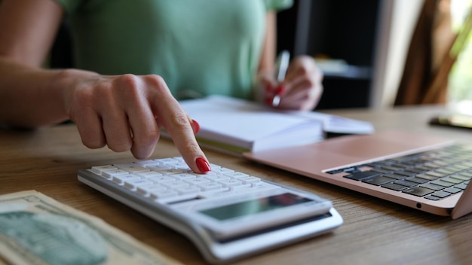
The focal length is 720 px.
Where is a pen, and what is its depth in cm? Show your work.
Pixel: (280, 74)
Edges: (275, 106), (285, 50)
Size in pixels = √((285 − 275)² + (106 − 50)²) = 57 px
Real size ≈ 10.5 cm
Distance from the camera = focal length × real size / size in pixels = 720 × 10.5 / 57 = 132.6 cm
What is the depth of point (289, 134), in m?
0.897
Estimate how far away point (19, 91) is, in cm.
85.1
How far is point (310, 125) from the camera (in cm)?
94.6
